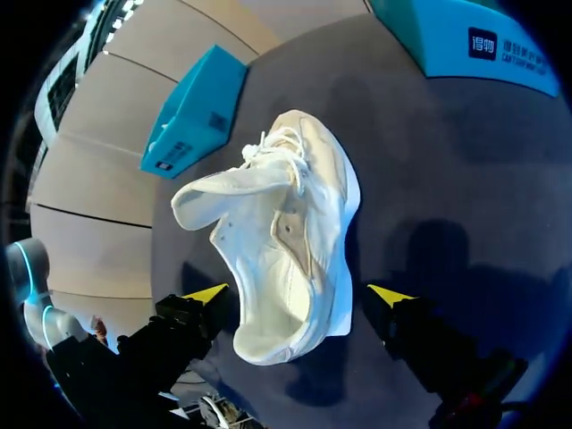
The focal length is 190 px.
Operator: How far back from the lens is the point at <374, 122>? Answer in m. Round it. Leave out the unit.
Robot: 0.21
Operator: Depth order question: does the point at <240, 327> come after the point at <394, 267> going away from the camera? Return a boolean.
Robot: False
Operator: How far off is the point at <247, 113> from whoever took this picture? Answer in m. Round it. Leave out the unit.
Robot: 0.36
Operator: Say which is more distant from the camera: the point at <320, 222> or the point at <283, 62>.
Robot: point at <283, 62>
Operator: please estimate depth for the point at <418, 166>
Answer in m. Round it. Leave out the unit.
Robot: 0.17
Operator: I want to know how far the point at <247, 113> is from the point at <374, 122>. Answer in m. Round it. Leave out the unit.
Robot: 0.29
